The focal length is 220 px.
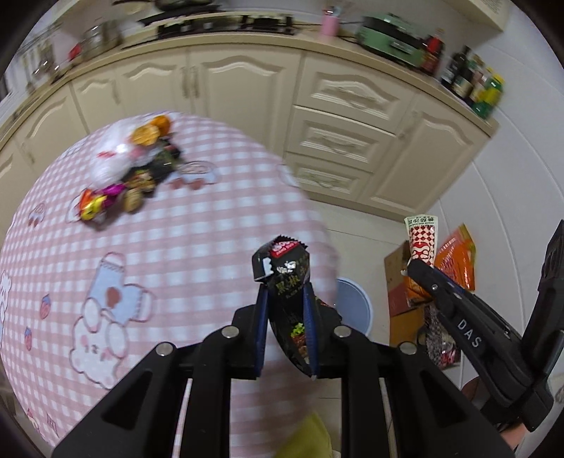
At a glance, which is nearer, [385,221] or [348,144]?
[348,144]

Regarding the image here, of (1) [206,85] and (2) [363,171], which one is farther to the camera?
(2) [363,171]

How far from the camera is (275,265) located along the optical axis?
11.0cm

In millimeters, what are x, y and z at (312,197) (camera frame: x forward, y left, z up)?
(1110, -150, 199)

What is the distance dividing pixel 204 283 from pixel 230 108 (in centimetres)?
77.4

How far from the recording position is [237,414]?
12.2 centimetres

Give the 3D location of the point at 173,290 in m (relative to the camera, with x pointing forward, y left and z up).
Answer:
(0.165, 0.094, -0.047)

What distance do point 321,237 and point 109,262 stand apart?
0.725 feet

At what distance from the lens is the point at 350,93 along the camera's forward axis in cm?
59.7

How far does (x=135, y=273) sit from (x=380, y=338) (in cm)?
98.3

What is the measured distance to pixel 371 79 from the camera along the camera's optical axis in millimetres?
527

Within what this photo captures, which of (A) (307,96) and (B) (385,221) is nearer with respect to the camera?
(A) (307,96)

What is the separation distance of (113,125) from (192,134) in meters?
0.12

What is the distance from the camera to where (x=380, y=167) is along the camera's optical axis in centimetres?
84.9

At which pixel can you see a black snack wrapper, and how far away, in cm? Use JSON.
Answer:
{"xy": [286, 271], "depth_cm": 11.0}

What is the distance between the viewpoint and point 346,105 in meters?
0.64

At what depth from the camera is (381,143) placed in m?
0.74

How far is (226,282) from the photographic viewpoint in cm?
17.6
